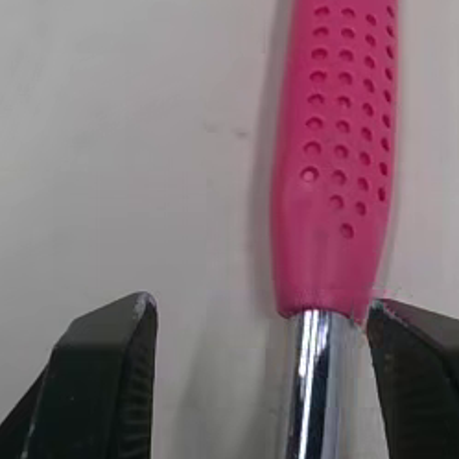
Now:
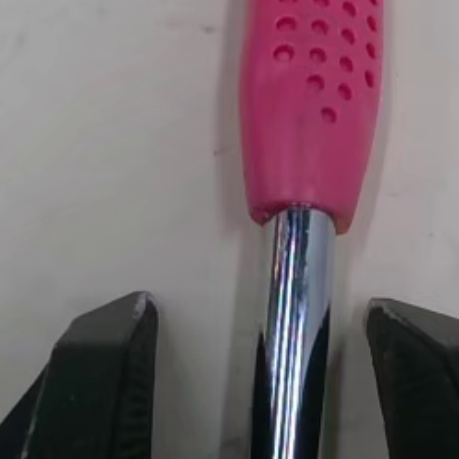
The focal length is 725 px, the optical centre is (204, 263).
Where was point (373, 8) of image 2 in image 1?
[386, 130]
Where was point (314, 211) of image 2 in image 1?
[332, 312]
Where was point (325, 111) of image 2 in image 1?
[344, 227]
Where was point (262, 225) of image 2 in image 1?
[287, 319]
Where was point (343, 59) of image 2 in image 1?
[360, 180]
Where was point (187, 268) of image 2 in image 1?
[220, 351]
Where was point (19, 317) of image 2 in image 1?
hidden
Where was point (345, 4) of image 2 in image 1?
[363, 129]
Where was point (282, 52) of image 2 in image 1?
[308, 172]
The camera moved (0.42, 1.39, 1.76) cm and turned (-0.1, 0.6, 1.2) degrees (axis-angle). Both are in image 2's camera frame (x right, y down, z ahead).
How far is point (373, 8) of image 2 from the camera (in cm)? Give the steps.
Match in image 1: (386, 130)
Lens distortion: small
With the camera's turn undone = (386, 130) rotated by (0.1, -0.6, -1.2) degrees = (375, 125)
Disparity in y = 125 - 8 = 117 px
Pixels from centre = 125 - 263 = -138 px
Depth = (focal length * move down - pixels from centre * move ahead) / disparity = (725 * 1.39 - (-138) * 1.76) / 117 = (1007.75 - (-242.88)) / 117 = 1250.63 / 117 = 10.7 cm
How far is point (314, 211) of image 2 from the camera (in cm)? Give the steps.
Match in image 1: (332, 312)
Lens distortion: small
With the camera's turn undone = (332, 312) rotated by (0.1, -0.6, -1.2) degrees = (325, 308)
Disparity in y = 308 - 211 = 97 px
Pixels from centre = 308 - 263 = 45 px
Depth = (focal length * move down - pixels from centre * move ahead) / disparity = (725 * 1.39 - 45 * 1.76) / 97 = (1007.75 - 79.2) / 97 = 928.55 / 97 = 9.6 cm
